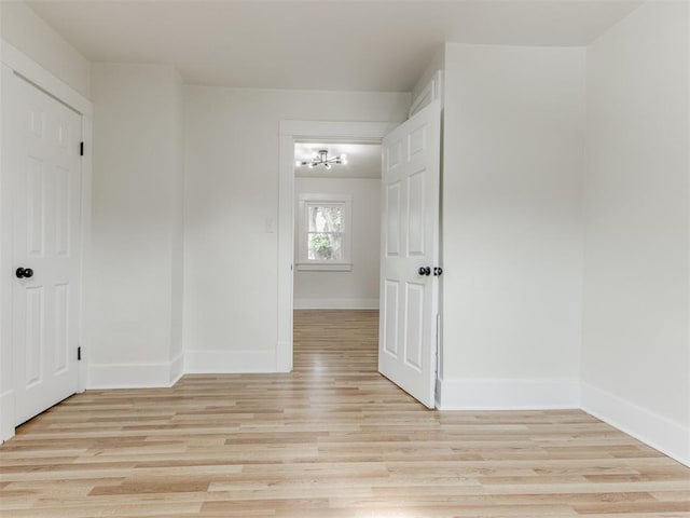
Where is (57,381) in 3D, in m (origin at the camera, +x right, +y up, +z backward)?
(-1.87, -0.80, -2.64)

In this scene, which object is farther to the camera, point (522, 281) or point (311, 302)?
point (311, 302)

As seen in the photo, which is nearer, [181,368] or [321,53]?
[321,53]

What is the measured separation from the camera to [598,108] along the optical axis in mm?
2570

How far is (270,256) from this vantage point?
3.41 m

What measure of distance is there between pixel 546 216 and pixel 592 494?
1636 millimetres

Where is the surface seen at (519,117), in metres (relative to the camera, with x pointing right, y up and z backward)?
(1.15, 0.93, -2.68)

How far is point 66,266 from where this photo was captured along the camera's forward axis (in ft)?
8.87

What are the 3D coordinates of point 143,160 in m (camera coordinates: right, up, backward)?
(-1.47, 0.72, -2.97)

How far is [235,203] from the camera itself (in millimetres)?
3377

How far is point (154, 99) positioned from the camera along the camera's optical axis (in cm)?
297

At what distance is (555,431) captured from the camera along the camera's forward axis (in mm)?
2320

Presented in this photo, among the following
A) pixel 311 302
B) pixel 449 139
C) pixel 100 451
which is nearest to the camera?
pixel 100 451

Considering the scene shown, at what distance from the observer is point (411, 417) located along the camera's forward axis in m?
2.49

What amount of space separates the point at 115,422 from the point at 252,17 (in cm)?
248

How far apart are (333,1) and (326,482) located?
94.0 inches

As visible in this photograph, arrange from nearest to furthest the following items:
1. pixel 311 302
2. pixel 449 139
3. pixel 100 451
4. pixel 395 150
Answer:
pixel 100 451, pixel 449 139, pixel 395 150, pixel 311 302

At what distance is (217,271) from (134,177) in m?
0.94

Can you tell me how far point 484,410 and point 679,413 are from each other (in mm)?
996

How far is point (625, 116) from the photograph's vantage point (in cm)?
236

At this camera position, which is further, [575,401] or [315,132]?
[315,132]

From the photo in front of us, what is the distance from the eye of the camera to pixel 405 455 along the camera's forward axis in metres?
2.00

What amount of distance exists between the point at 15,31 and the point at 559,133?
3257 millimetres
